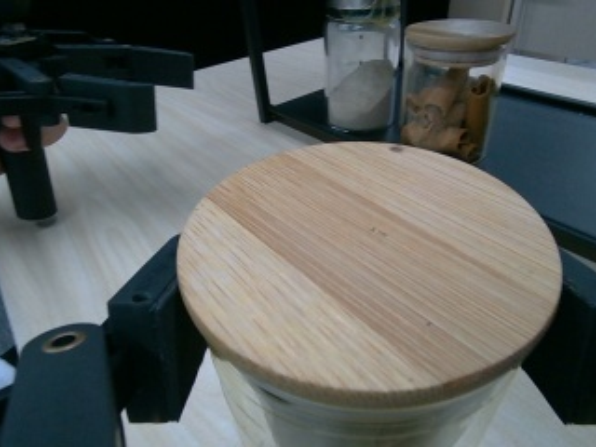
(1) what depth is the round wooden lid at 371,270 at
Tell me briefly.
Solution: Somewhere near 0.069 metres.
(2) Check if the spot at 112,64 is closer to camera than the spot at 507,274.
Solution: No
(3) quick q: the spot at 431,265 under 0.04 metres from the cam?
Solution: No
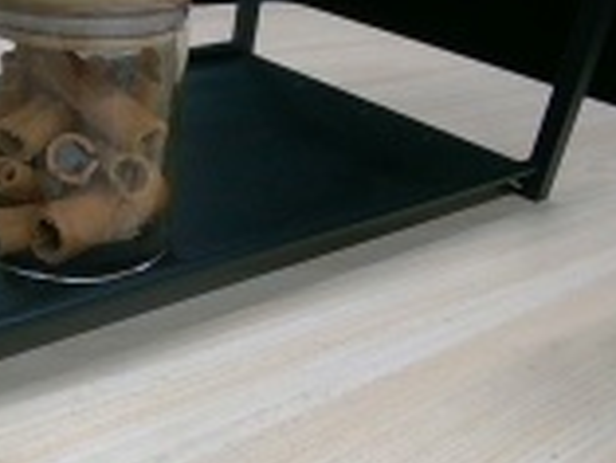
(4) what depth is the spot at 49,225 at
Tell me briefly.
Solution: Somewhere near 0.295 metres.
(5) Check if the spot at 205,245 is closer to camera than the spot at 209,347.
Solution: No
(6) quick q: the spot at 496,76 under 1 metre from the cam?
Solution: Yes
